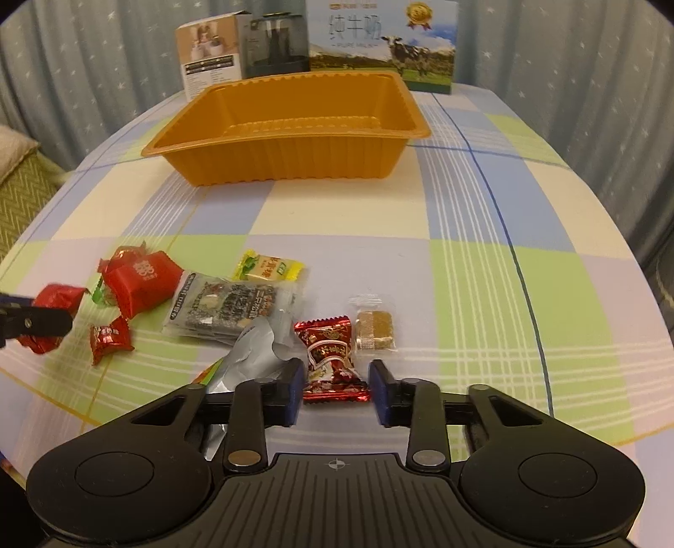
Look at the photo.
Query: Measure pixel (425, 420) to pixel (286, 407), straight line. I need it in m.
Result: 0.041 metres
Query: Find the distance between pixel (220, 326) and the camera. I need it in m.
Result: 0.171 metres
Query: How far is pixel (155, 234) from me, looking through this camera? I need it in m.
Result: 0.260 metres
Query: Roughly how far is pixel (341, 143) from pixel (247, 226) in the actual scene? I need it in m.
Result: 0.108 metres
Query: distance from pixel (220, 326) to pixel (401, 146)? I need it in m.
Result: 0.210 metres
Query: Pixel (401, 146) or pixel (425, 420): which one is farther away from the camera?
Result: pixel (401, 146)
